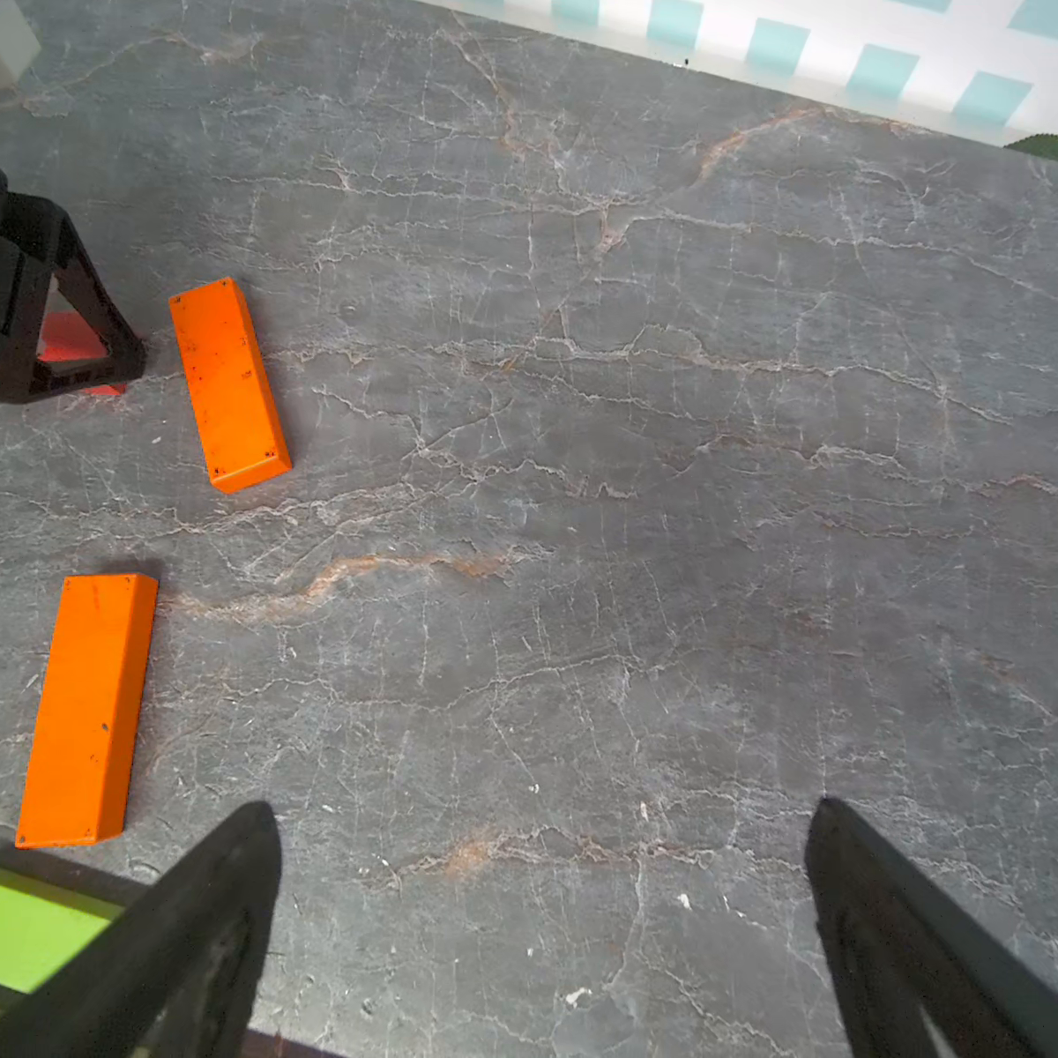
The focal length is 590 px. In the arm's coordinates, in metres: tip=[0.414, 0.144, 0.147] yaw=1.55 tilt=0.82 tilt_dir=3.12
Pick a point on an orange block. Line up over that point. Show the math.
Orange block: at (102, 633)
Where the gripper would land: (545, 794)
Gap right in the image ≈ -0.171 m
Gap up in the image ≈ 0.052 m
Image right, in the arm's axes = (cos(yaw), sin(yaw)) = (cos(1.55), sin(1.55)) = (0.021, 1.000)
Image up, in the arm's axes = (-sin(yaw), cos(yaw)) = (-1.000, 0.021)
Move = gap right * image right + gap up * image up = -0.171 * (0.021, 1.000) + 0.052 * (-1.000, 0.021) = (-0.056, -0.170) m
New position = tip + move = (0.414, 0.144) + (-0.056, -0.170) = (0.358, -0.026) m
Length of the move = sqrt((-0.056)^2 + (-0.170)^2) = 0.179 m
Lined up to begin with (within 0.02 m)? 0.179 >= 0.02, so no
